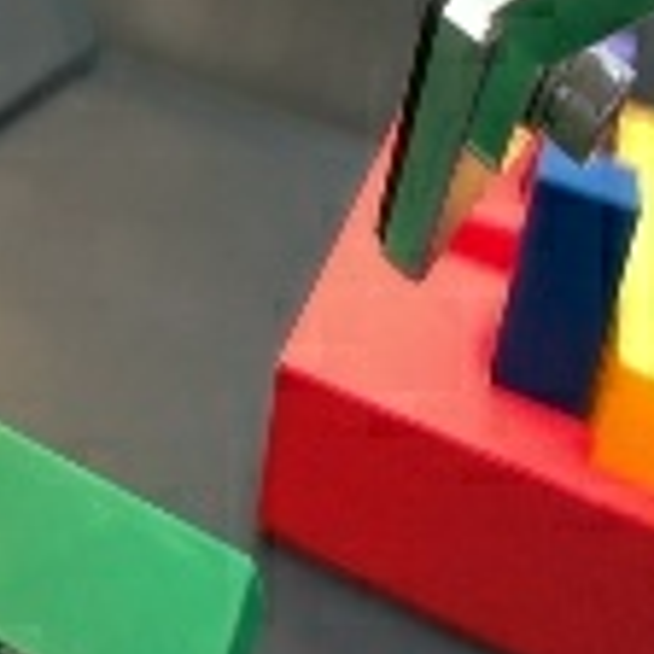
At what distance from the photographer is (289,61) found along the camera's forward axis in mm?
584

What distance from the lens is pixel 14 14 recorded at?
530mm

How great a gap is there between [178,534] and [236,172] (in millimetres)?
359

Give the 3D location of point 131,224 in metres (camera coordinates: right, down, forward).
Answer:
(-0.099, -0.039, 0.452)

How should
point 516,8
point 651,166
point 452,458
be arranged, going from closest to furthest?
1. point 516,8
2. point 452,458
3. point 651,166

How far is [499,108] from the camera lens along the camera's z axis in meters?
0.109

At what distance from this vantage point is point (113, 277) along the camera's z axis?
41.3 cm

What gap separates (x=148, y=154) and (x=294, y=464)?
0.813 feet

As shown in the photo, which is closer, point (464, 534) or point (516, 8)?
point (516, 8)

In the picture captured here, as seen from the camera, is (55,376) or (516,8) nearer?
(516,8)

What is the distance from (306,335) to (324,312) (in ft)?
0.053

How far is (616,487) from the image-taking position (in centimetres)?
28.8

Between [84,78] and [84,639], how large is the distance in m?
0.445

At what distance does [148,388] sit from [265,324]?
69 millimetres

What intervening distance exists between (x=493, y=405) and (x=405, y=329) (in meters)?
0.037

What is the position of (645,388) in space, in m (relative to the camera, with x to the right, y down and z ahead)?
(0.089, 0.012, 0.282)

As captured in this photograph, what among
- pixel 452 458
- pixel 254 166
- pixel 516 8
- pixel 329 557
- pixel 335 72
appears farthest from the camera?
pixel 335 72

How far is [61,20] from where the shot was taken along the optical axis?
56.8cm

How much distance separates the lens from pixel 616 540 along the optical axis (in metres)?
0.285

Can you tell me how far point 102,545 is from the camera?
0.563 feet

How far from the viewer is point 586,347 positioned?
303 millimetres

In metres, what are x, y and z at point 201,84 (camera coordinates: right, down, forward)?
(-0.084, -0.122, 0.600)

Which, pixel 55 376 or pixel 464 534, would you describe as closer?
pixel 464 534
